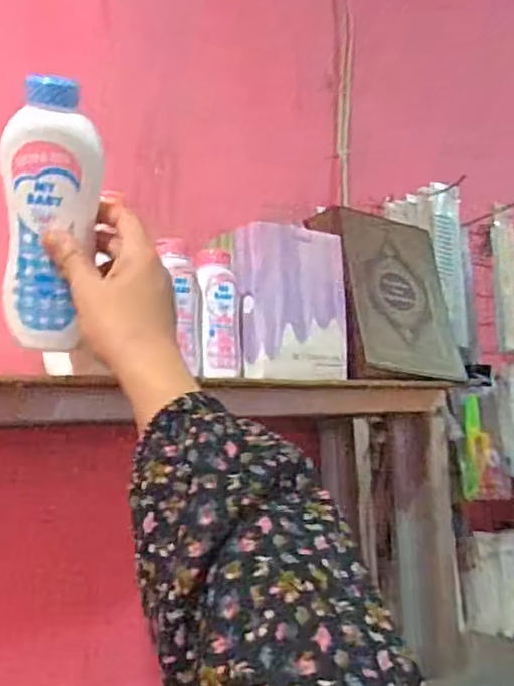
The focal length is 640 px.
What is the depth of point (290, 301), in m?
0.614
